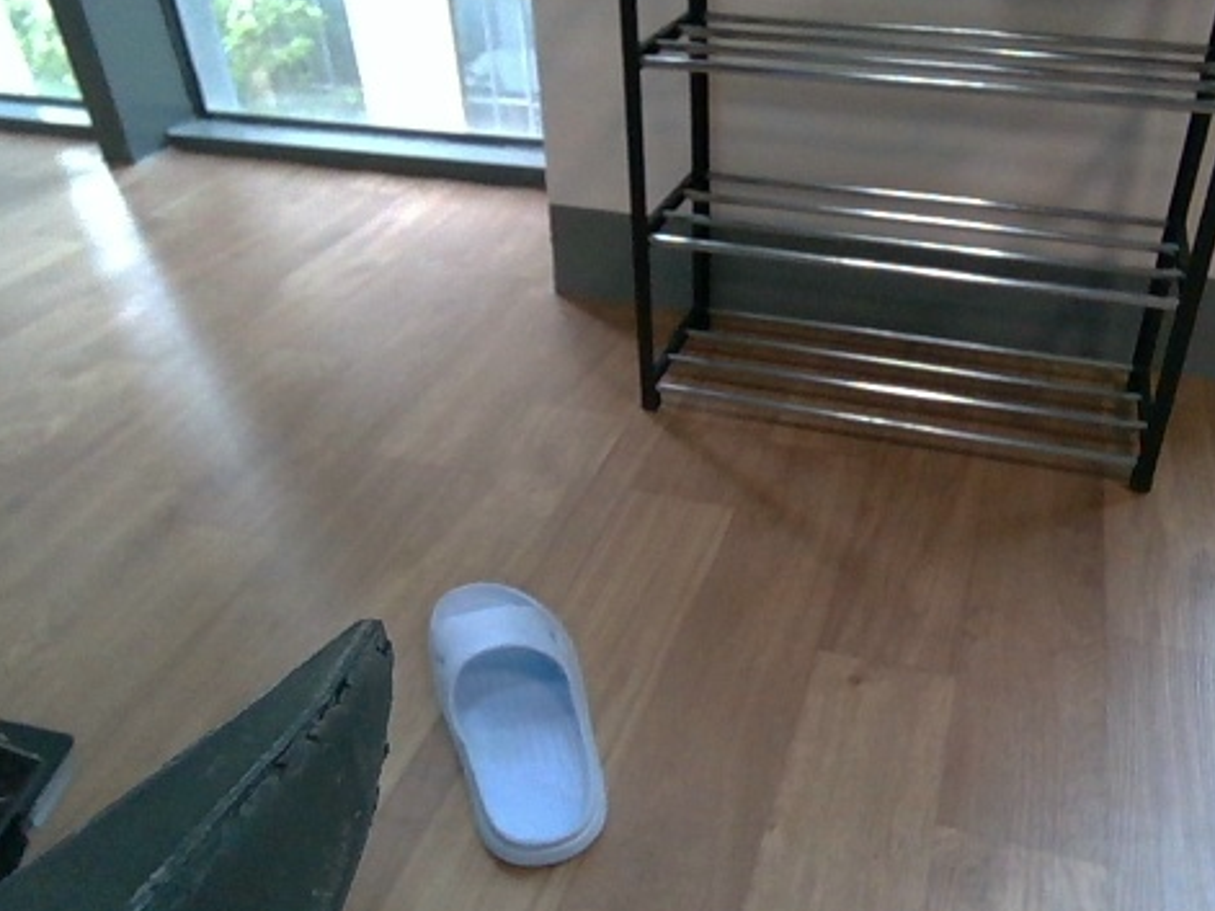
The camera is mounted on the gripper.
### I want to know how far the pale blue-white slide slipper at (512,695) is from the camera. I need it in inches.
Around 29.9 in.

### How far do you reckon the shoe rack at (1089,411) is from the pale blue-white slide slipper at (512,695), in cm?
Around 67.4 cm.

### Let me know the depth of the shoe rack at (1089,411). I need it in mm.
Around 1095 mm.

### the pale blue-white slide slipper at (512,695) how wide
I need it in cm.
Around 9.5 cm.

